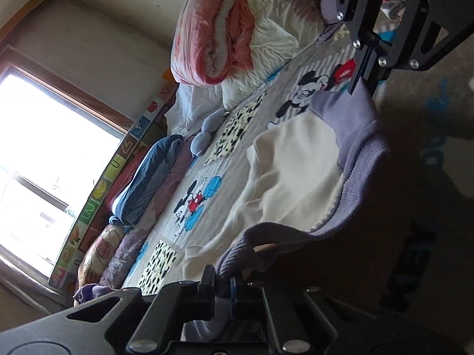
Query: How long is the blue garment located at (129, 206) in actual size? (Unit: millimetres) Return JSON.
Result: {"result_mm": 560}
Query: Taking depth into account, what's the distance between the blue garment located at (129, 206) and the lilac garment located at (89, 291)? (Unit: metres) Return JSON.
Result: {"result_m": 0.856}
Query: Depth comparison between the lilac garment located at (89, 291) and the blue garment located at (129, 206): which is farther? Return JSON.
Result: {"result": "blue garment"}
